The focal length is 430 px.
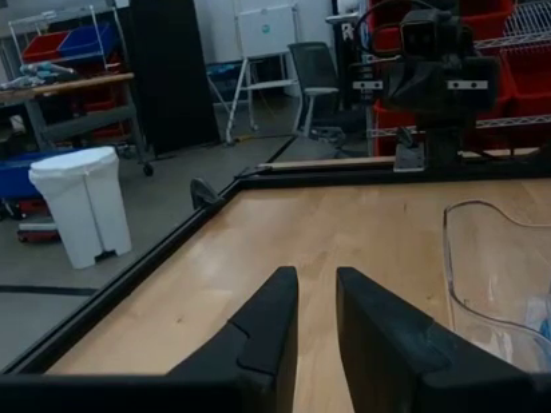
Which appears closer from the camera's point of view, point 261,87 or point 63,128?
point 63,128

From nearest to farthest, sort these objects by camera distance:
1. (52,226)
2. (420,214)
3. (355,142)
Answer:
(420,214), (52,226), (355,142)

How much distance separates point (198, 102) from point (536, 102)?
12.141 ft

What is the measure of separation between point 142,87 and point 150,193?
4.608 ft

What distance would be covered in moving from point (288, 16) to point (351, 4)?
262.4 centimetres

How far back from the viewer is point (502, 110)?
6.033ft

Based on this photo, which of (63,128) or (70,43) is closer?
(63,128)

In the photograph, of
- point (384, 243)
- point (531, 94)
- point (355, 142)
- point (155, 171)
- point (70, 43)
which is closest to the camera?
point (384, 243)

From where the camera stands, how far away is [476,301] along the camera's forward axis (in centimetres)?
40.3

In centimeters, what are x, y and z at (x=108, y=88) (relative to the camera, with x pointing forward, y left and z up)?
(412.6, 158.1, 111.7)

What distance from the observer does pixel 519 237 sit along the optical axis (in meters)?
0.504

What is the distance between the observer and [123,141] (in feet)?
14.328

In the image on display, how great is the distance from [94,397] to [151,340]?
1.369 feet

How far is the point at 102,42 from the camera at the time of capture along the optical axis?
15.220ft

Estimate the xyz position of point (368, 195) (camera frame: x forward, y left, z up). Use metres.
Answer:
(0.709, -0.152, 0.017)

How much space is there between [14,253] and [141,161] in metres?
1.576

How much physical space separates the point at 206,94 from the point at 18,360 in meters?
4.751

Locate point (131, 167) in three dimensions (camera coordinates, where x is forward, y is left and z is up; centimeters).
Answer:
(451.0, 149.2, 40.1)

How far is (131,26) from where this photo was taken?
14.183ft

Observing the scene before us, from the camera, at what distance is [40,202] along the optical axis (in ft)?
10.287

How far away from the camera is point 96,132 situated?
417.1 centimetres

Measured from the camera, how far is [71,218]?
7.933ft

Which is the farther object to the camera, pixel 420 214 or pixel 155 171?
pixel 155 171
